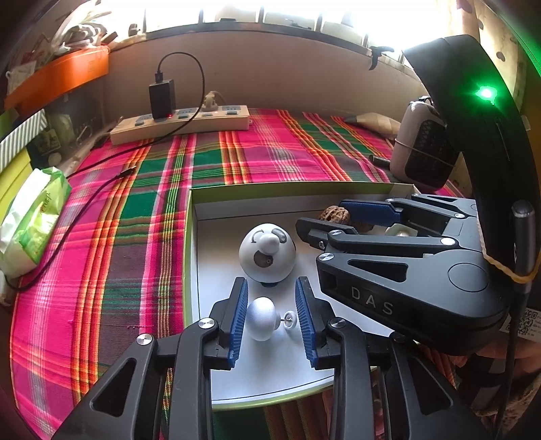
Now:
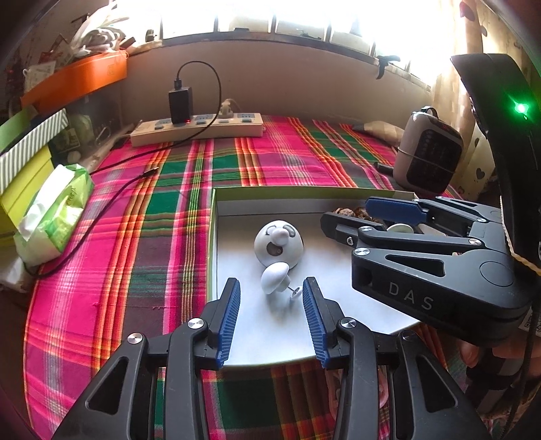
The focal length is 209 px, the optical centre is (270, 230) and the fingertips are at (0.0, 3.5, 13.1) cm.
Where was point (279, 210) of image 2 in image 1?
[266, 210]
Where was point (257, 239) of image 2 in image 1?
[242, 247]
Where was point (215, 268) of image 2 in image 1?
[196, 279]
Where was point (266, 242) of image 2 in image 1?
[253, 251]
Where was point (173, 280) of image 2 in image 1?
[148, 295]
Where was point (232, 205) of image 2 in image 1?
[213, 207]
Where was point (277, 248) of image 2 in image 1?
[267, 258]
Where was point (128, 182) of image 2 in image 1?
[104, 183]
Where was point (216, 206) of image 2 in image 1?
[194, 210]
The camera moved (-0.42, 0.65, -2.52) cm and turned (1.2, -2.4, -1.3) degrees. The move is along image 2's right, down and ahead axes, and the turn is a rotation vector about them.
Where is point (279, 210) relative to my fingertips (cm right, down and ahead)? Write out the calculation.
Match in image 1: (266, 210)
Lens distortion: small
Without the rotation = (266, 210) rotated by (-1.2, 2.4, 1.3) degrees = (275, 214)
Shift in x = 275 - 279 = -4 px, too small to triangulate
Depth by eye ≈ 21.0 cm
Right of the camera = (x - centre x) × depth / focal length = (279 - 270) × 21.0 / 209 = 0.9 cm
Down from the camera = (y - centre y) × depth / focal length = (210 - 230) × 21.0 / 209 = -2.0 cm
From the fingertips = (right, down, depth) - fingertips = (0.9, -2.0, 21.0) - (0.0, 3.5, 13.1) = (0.9, -5.5, 7.9) cm
Between the fingers? no
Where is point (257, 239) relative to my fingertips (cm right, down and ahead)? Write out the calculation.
Match in image 1: (242, 247)
Lens distortion: small
Without the rotation = (242, 247) rotated by (-1.2, 2.4, 1.3) degrees = (250, 251)
Shift in y = 251 - 239 = 12 px
Pixels from centre = 251 - 230 = 21 px
Depth = (focal length × move down - pixels from centre × move ahead) / shift = (209 × 0.65 - 21 × (-2.52)) / 12 = (135.85 - (-52.92)) / 12 = 188.77 / 12 = 15.7 cm
Right of the camera = (x - centre x) × depth / focal length = (257 - 270) × 15.7 / 209 = -1.0 cm
Down from the camera = (y - centre y) × depth / focal length = (239 - 230) × 15.7 / 209 = 0.7 cm
From the fingertips = (right, down, depth) - fingertips = (-1.0, 0.7, 15.7) - (0.0, 3.5, 13.1) = (-1.0, -2.8, 2.6) cm
Between the fingers? no
